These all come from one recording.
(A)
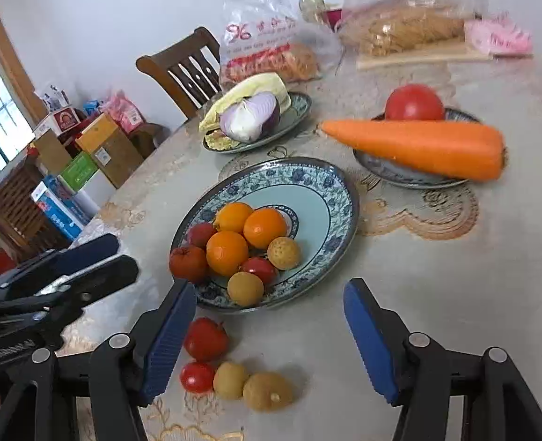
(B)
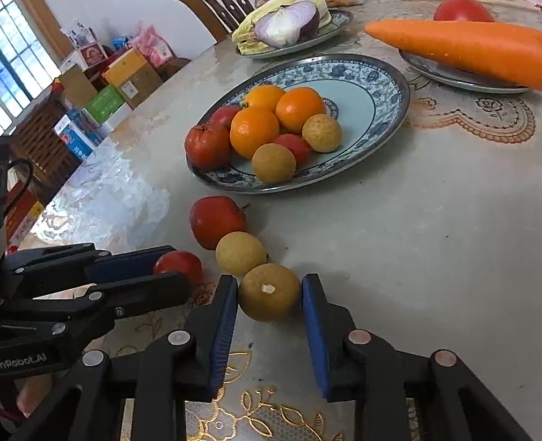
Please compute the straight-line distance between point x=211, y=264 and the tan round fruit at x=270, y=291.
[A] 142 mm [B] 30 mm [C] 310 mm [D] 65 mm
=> D
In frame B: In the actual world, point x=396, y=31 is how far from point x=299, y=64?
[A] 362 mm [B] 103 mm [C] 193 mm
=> B
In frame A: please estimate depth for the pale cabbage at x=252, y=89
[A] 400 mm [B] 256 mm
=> A
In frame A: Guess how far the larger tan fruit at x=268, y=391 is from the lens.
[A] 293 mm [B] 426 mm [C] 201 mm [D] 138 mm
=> D
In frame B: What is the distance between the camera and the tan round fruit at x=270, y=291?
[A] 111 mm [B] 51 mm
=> A
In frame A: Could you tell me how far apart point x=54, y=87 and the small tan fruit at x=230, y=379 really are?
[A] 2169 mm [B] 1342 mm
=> A
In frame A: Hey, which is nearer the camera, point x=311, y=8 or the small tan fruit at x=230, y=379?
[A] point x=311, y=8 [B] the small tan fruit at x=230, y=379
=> B
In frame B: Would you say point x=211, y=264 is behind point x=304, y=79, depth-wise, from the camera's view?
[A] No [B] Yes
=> A
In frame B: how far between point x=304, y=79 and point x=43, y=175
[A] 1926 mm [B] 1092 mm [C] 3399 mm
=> A
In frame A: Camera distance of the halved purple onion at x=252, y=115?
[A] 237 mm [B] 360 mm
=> B
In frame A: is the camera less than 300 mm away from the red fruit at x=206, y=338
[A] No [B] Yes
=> B
